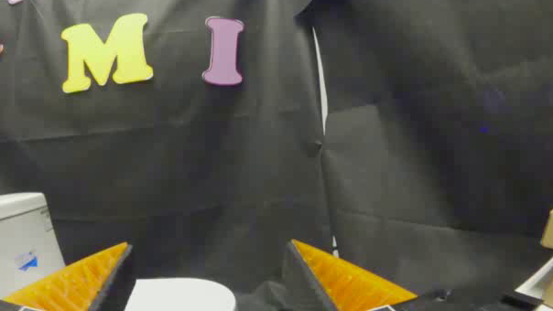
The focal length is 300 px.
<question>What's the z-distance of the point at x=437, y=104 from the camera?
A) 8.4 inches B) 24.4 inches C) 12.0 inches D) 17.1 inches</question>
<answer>B</answer>
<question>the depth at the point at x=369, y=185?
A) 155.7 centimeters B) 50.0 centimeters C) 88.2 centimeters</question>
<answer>C</answer>
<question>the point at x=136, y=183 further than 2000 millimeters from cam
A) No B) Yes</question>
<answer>A</answer>
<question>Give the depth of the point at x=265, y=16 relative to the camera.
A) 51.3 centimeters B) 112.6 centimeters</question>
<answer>B</answer>
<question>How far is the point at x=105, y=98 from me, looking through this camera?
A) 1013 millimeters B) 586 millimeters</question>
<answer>A</answer>
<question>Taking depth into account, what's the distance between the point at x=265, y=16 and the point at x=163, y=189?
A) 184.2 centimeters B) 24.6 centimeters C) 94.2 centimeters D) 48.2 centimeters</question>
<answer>C</answer>
